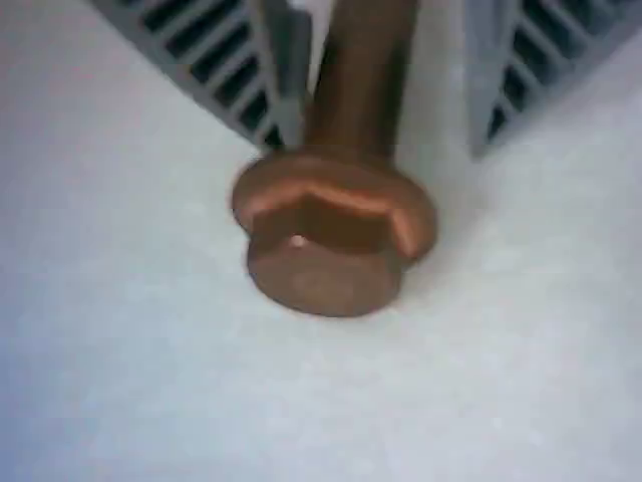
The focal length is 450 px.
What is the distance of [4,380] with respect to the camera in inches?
4.83

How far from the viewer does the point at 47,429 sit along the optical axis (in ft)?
0.428

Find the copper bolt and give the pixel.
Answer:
[331,242]

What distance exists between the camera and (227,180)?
0.125m

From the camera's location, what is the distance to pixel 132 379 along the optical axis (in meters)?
0.134

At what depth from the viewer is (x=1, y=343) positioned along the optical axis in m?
0.120

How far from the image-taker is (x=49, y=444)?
13.2 centimetres
